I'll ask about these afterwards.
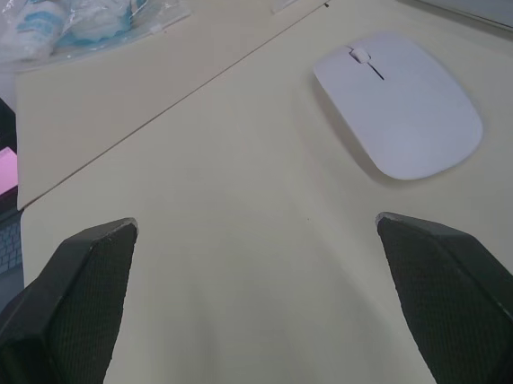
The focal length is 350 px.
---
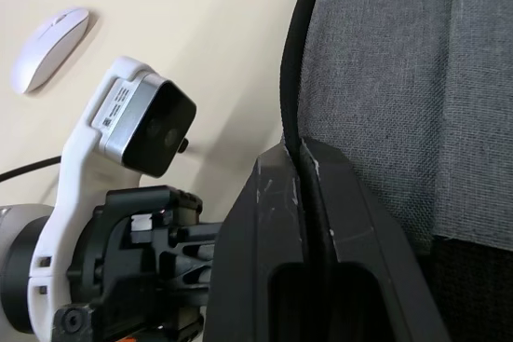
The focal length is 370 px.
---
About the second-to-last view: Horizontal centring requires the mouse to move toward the left.
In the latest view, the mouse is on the left.
